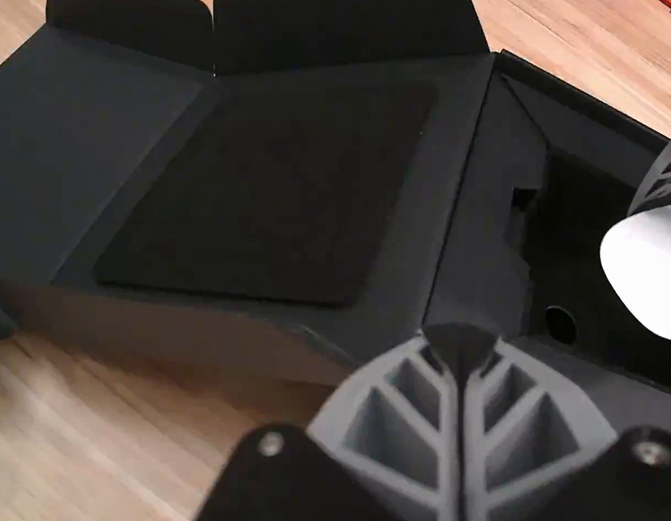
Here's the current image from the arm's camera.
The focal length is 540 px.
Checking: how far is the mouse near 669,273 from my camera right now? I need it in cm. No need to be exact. It's about 19 cm away.
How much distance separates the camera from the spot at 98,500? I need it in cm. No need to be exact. Around 29 cm.
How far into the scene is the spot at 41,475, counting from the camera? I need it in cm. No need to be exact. 29 cm.
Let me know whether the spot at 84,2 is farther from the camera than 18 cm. yes
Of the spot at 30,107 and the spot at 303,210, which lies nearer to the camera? The spot at 303,210 is nearer the lens.
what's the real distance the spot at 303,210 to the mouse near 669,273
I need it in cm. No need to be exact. It comes to 16 cm.
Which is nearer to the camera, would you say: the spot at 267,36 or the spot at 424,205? The spot at 424,205 is closer.
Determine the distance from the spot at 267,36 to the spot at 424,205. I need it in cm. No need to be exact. 18 cm
